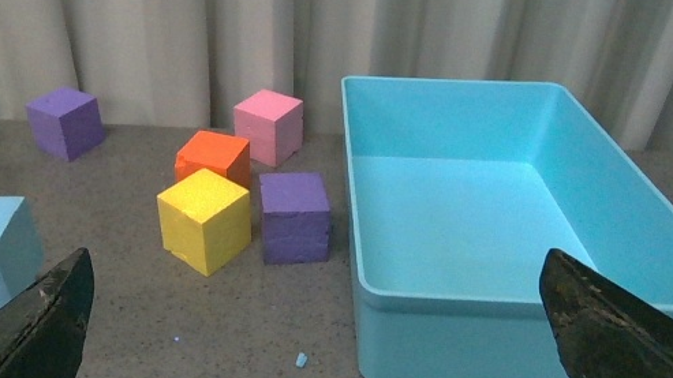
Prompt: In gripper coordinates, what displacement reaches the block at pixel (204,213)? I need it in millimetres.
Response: 58 mm to the left, 214 mm down and 293 mm forward

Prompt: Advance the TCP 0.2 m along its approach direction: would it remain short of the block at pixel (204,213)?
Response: Yep

